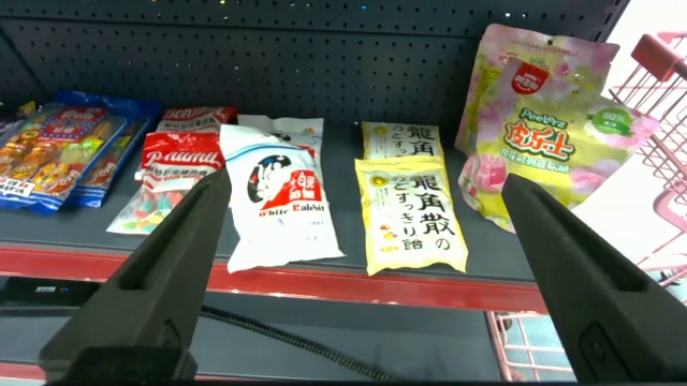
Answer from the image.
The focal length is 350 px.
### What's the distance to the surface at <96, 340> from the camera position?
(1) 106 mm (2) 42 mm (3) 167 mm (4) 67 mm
4

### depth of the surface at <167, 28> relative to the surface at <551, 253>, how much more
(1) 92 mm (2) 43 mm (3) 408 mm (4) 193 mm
3

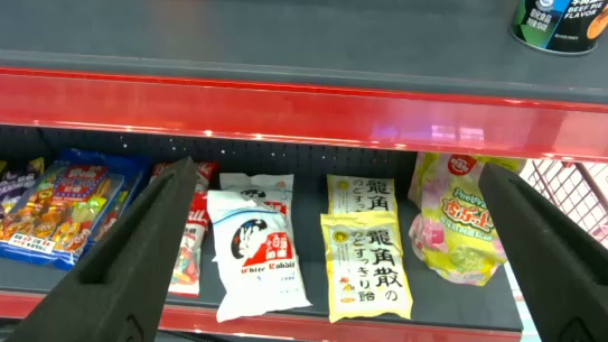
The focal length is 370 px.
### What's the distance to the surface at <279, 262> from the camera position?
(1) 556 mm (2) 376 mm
1

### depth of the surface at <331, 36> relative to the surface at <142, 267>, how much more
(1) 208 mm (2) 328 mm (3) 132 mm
1

